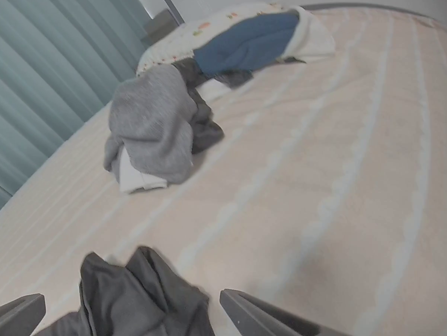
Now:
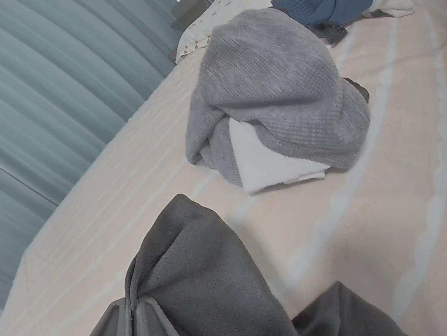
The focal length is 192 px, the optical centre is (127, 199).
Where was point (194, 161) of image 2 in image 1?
[108, 168]
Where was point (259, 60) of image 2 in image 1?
[138, 111]
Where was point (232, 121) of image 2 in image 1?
[124, 146]
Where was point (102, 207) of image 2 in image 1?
[48, 198]
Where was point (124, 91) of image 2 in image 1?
[86, 94]
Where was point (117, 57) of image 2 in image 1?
[84, 62]
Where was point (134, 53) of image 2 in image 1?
[100, 61]
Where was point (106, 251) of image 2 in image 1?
[44, 230]
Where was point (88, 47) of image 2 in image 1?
[59, 50]
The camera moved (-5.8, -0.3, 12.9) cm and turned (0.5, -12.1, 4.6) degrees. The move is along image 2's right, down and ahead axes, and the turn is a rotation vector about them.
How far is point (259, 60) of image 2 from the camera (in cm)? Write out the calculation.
Same point in image 1: (138, 111)
Lens distortion: too large to triangulate
Depth ~ 12.9 cm
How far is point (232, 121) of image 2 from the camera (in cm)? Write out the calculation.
Same point in image 1: (124, 146)
Lens distortion: too large to triangulate
Depth ~ 18.4 cm
